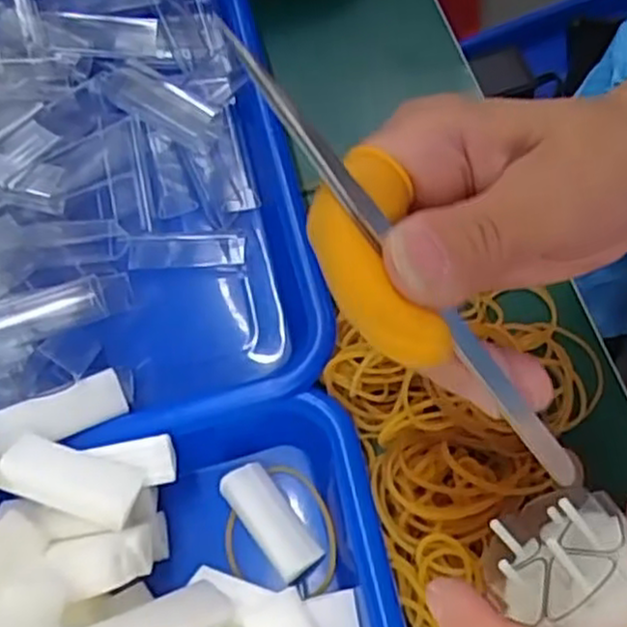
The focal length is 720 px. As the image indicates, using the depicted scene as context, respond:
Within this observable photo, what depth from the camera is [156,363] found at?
0.325 meters

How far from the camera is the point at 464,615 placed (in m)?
0.174

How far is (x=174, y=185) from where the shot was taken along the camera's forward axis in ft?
1.165

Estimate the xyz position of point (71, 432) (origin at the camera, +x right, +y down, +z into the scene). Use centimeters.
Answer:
(-8.8, 4.3, 28.6)

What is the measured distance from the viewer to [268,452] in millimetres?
309

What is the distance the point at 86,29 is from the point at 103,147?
0.237 ft

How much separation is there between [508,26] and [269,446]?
55.9 centimetres

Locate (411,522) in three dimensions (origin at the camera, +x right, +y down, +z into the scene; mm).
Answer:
(37, 75, 265)

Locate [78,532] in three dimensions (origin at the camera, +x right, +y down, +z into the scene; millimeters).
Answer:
(-82, 77, 278)

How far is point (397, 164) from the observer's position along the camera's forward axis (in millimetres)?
174

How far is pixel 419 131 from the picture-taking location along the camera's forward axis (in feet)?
0.583

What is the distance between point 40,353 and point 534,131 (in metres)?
0.234

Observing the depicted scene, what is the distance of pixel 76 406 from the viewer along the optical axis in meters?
0.288

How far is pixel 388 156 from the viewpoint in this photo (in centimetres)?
17.3

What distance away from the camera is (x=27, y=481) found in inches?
10.44
